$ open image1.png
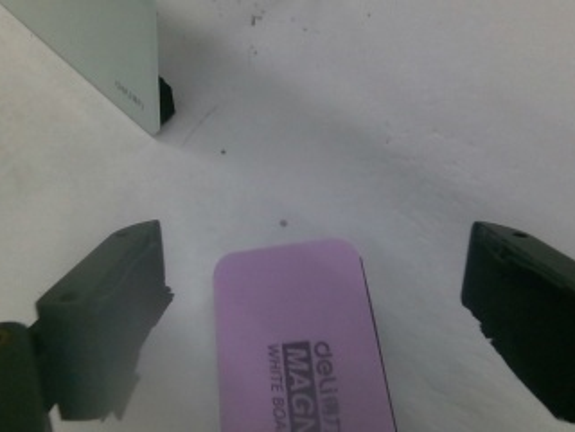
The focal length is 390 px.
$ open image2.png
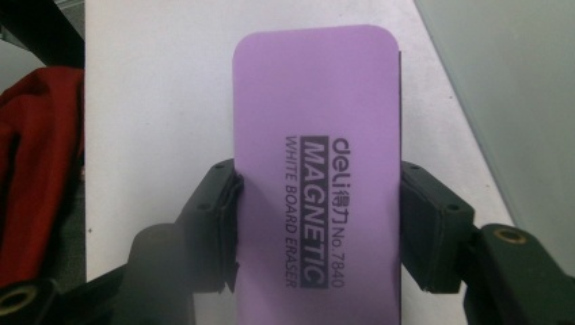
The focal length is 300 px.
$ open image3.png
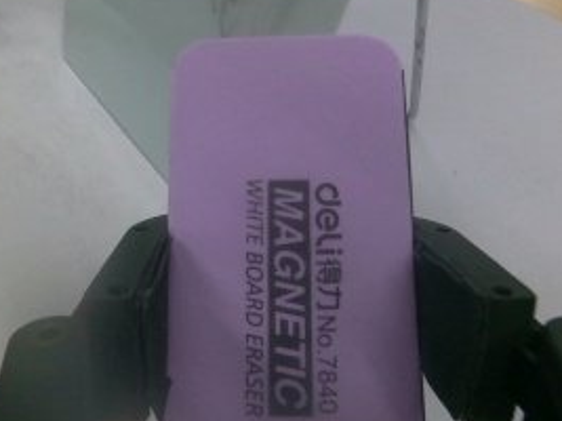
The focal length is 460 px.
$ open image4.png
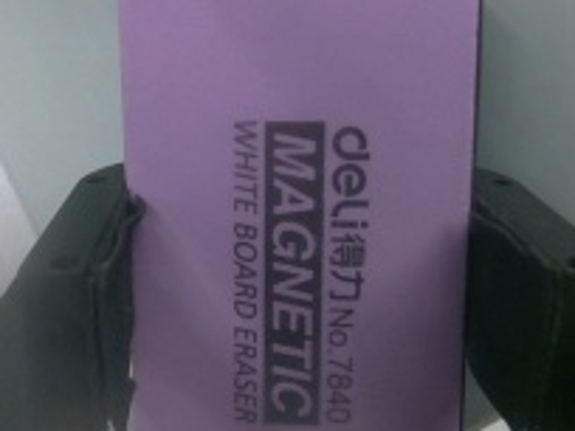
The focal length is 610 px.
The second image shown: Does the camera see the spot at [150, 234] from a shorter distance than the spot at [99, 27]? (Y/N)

Y

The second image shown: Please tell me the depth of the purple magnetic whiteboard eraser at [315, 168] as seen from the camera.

8.5 cm

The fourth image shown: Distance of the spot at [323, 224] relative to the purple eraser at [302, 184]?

0.6 cm

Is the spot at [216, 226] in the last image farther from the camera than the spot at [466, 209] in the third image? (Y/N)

N

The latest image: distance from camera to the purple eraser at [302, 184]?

8.6 cm

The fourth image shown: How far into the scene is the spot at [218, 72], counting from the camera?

8.4 cm

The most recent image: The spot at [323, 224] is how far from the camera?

8.7 cm

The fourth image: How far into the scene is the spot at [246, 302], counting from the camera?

9.0 cm

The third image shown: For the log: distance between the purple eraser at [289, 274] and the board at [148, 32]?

18.8 cm

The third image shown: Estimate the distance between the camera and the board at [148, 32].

22.9 cm

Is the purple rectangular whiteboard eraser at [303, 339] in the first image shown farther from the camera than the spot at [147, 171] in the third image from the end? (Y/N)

N

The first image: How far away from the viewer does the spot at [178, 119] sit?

19.3 cm

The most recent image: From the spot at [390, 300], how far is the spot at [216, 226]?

2.7 cm

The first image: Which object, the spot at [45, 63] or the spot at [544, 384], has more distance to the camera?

The spot at [45, 63]

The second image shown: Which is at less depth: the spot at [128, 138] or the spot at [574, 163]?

The spot at [574, 163]

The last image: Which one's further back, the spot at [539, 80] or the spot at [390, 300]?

The spot at [539, 80]

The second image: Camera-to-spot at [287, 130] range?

8.6 cm

